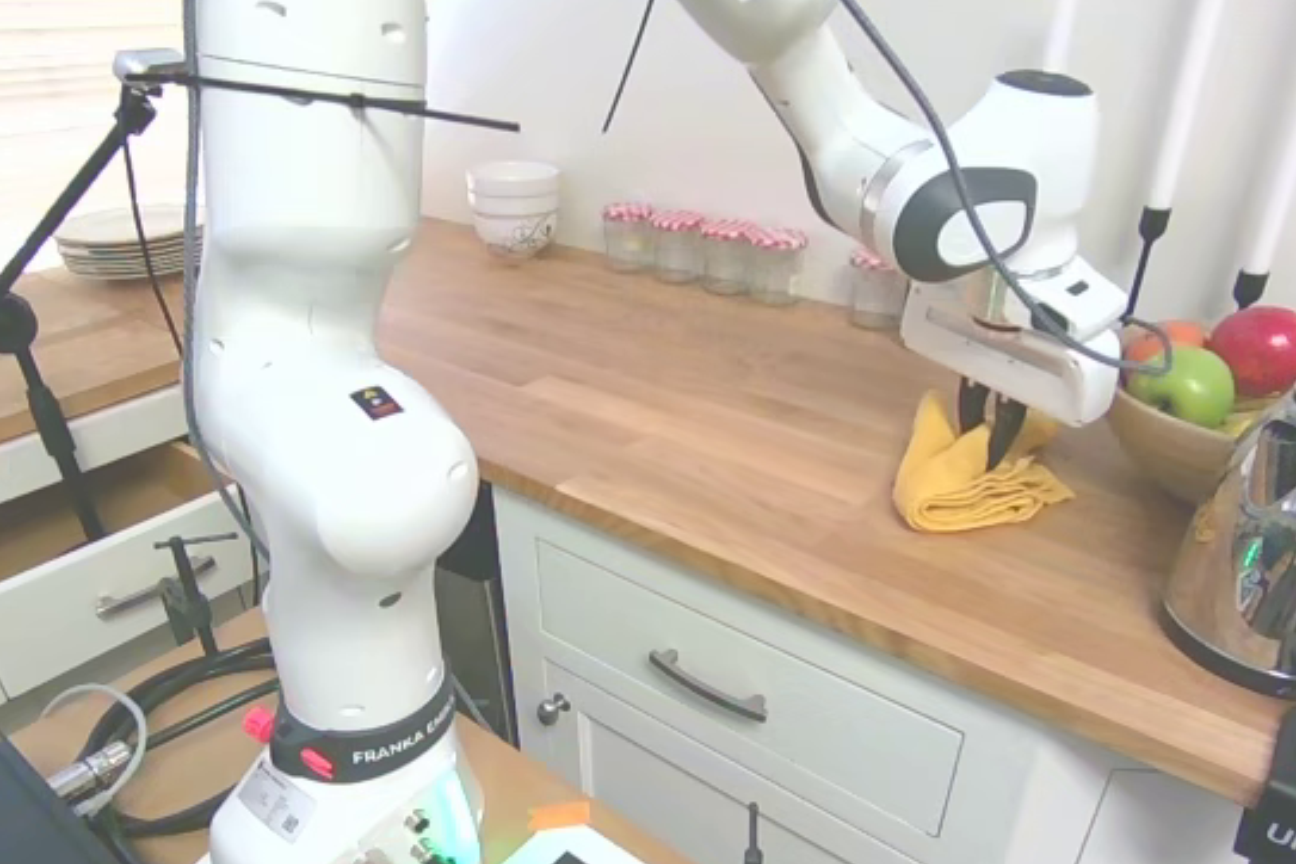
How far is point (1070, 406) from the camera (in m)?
0.75
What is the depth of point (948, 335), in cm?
82.5
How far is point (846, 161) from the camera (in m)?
0.72
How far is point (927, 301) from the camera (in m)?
0.83
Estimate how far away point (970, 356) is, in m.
0.82
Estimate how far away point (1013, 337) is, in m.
0.77
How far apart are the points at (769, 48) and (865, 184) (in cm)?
16.5
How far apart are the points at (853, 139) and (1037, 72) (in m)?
0.13
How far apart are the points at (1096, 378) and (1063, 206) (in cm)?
13.3
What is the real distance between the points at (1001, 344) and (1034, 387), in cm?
4.6
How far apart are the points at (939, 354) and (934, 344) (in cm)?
1.0
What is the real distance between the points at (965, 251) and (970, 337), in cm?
15.6
